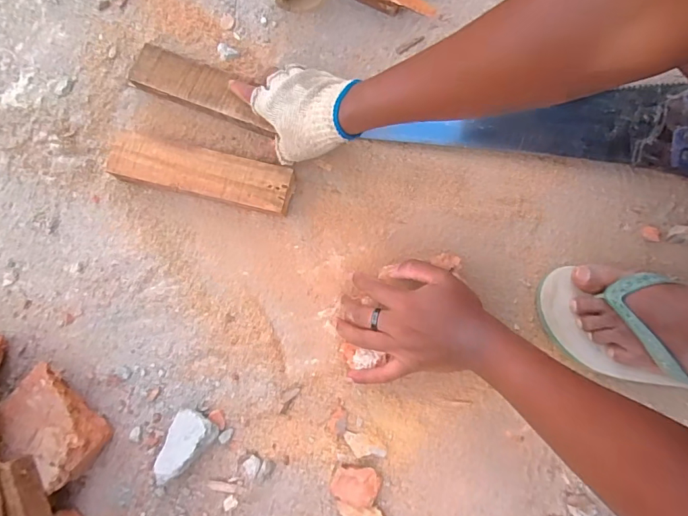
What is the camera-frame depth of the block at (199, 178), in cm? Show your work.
Edges: (109, 152), (292, 193)
True size across the view ≈ 23.3 cm
Size in pixels = sqrt((292 - 109)^2 + (193 - 152)^2) = 188 px
Focal length ≈ 460 px
Distance = focal length * true size / size in pixels = 460 * 23.3 / 188 = 57.0 cm
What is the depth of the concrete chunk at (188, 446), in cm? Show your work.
Edges: (209, 420), (155, 483)
True size across the view ≈ 8.9 cm
Size in pixels = sqrt((209 - 155)^2 + (483 - 420)^2) = 83 px
Distance = focal length * true size / size in pixels = 460 * 8.9 / 83 = 49.3 cm
